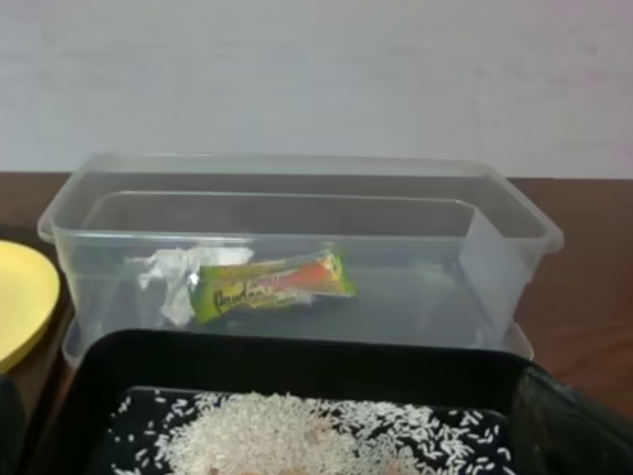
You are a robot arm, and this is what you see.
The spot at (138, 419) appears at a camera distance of 11.2 inches.
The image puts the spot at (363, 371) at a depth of 12.2 inches.
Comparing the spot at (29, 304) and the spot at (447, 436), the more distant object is the spot at (29, 304).
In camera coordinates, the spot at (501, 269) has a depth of 13.4 inches.
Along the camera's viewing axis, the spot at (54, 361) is 12.1 inches out.
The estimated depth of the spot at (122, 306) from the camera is 12.0 inches.
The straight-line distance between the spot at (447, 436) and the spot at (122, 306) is 8.4 inches.
